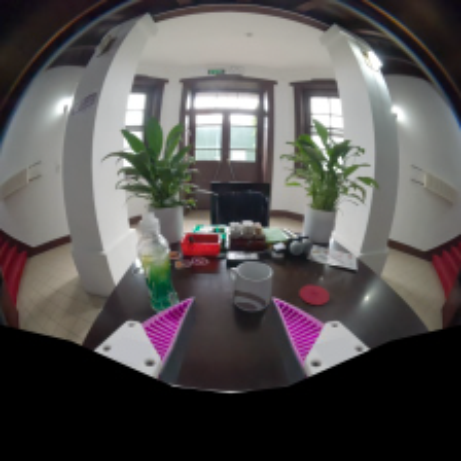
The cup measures eight centimetres across.
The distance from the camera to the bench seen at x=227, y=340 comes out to thirty-one centimetres.
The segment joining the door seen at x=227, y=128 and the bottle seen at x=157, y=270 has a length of three hundred seventy-one centimetres.
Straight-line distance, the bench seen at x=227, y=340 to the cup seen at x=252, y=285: thirteen centimetres.
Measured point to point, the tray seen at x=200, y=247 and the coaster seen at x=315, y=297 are forty-one centimetres apart.
